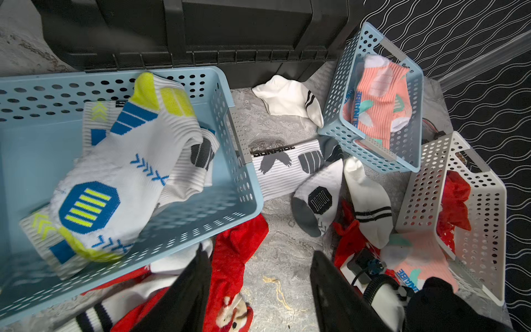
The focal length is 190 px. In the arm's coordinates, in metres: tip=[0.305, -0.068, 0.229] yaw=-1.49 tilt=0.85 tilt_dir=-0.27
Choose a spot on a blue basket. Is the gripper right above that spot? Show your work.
Blue basket: pixel (244, 184)
Going straight down, the gripper lands at: (212, 237)
Error right in the image ≈ 0.034 m
Error up in the image ≈ 0.069 m
Image right, in the arm's axes = (cos(yaw), sin(yaw)) = (cos(-1.49), sin(-1.49)) = (0.081, -0.997)
Image up, in the arm's axes = (-sin(yaw), cos(yaw)) = (0.997, 0.081)
Move = error right * image right + error up * image up = 0.034 * (0.081, -0.997) + 0.069 * (0.997, 0.081) = (0.072, -0.028) m
Goal = tip + move = (0.305, -0.068) + (0.072, -0.028) = (0.377, -0.096) m
Distance to move = sqrt(0.072^2 + (-0.028)^2) = 0.077 m
Lined up (within 0.02 m)? 0.077 >= 0.02, so no
